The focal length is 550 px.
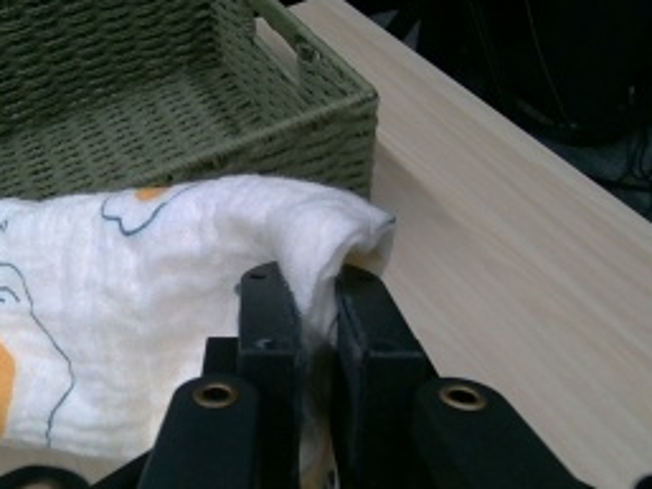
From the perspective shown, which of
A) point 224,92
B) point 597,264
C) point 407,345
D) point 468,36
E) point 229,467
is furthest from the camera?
point 468,36

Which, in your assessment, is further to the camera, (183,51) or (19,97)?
(183,51)

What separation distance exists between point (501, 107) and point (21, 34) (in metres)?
1.262

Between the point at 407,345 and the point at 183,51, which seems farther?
the point at 183,51

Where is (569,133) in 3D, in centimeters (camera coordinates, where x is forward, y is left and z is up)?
(146.1, -59.2, 27.3)

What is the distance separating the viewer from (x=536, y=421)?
1.020ft

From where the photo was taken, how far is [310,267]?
3.71 inches

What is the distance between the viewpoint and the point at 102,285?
0.135 metres

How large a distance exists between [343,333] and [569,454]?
265 mm

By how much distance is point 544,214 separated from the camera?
410mm

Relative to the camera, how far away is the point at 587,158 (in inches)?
58.04

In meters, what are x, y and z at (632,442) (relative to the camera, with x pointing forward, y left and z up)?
(0.306, -0.158, -0.104)

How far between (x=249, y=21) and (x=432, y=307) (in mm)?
254

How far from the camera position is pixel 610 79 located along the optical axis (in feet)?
4.349

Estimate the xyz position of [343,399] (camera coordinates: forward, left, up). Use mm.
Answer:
(82, -2, -23)

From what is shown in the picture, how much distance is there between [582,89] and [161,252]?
1442mm

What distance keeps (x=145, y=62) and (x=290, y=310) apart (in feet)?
1.517

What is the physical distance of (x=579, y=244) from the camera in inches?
15.49

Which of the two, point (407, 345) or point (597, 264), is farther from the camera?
point (597, 264)

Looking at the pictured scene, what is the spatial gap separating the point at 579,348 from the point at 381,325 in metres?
0.297

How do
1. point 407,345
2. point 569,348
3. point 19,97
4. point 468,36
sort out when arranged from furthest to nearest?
point 468,36 > point 19,97 > point 569,348 > point 407,345

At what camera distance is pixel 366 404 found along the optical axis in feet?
0.245

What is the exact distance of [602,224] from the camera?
406mm
